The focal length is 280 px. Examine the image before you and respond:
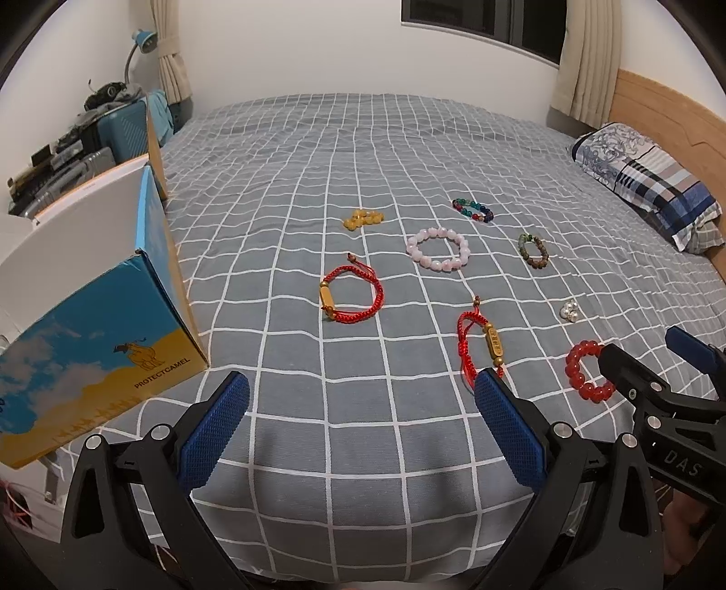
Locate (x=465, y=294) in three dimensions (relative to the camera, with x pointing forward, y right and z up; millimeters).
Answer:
(265, 104, 4)

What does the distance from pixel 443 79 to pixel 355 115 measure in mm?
500

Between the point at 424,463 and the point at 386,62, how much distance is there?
4.276ft

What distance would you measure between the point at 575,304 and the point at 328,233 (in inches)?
12.17

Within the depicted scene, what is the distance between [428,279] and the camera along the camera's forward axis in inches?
10.95

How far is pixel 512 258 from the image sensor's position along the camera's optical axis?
311 millimetres

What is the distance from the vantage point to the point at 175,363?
0.17 metres

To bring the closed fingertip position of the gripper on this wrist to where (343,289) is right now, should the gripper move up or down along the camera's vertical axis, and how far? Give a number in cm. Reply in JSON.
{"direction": "up", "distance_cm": 4.3}

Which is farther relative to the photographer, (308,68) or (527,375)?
(308,68)

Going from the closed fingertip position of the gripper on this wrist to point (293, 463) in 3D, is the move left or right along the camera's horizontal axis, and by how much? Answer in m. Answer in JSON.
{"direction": "left", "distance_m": 0.043}

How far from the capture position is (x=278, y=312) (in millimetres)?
237

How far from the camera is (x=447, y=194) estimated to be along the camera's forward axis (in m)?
0.42

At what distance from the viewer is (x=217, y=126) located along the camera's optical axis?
790mm

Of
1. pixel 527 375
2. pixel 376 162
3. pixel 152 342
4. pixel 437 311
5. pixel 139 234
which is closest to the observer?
pixel 139 234

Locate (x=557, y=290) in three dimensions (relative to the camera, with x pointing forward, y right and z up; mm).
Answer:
(275, 237, 9)

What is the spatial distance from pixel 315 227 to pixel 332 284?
4.01 inches

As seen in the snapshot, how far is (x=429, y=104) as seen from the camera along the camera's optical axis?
34.91 inches

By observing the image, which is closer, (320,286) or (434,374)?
(434,374)

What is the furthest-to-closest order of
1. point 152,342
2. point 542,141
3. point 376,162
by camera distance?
point 542,141 → point 376,162 → point 152,342

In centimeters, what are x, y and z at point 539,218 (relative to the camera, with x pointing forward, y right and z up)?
(39.3, 30.5, 13.7)

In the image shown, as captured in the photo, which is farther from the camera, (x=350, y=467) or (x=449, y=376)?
(x=449, y=376)

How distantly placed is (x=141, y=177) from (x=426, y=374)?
379 mm

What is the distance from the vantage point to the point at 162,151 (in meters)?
0.69

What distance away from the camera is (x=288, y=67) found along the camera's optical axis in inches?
33.51

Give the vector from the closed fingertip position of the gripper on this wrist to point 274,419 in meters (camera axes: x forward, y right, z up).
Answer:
(0.039, -0.058, -0.047)

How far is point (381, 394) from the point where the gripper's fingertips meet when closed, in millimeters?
72

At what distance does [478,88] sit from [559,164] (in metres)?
0.53
